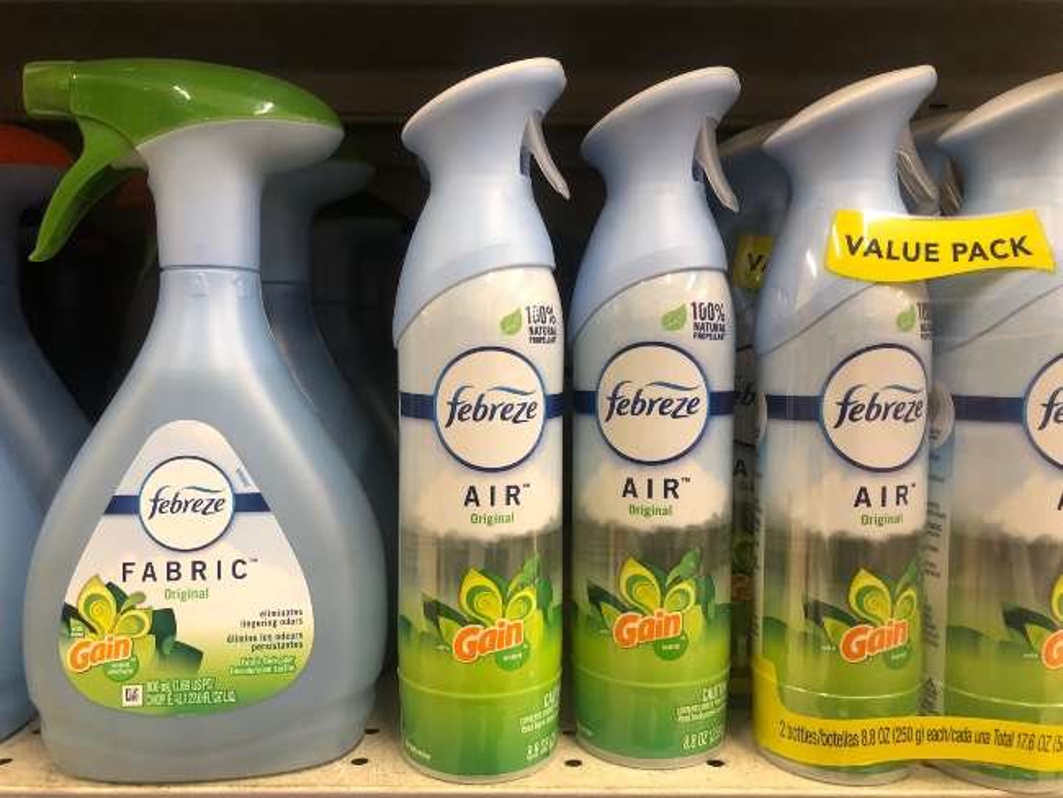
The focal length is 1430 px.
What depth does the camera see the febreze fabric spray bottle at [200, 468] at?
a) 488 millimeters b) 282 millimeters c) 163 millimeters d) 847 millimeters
a
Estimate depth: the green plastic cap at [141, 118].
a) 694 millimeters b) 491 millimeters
b
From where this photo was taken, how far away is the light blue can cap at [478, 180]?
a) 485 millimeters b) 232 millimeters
a
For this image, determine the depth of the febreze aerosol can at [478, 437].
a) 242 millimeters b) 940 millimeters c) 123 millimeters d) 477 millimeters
d
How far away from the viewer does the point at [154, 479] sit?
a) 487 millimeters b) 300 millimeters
a
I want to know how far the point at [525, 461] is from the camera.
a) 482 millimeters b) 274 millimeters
a
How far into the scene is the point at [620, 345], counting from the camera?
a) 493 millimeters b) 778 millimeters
a
